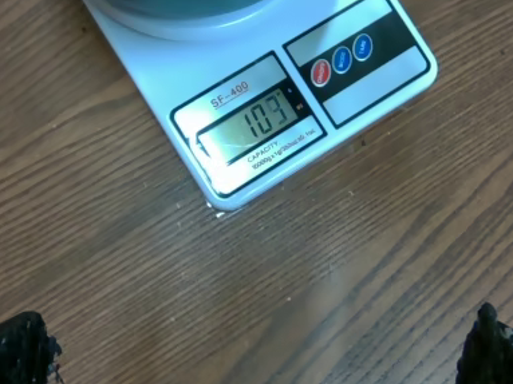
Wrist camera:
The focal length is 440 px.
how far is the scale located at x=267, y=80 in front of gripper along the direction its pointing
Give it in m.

Estimated 0.166m.

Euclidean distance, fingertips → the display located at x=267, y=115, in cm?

About 15.7cm from the display located at x=267, y=115.

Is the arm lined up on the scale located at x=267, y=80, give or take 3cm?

Yep

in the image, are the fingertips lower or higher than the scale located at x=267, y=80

The fingertips are lower in the image.

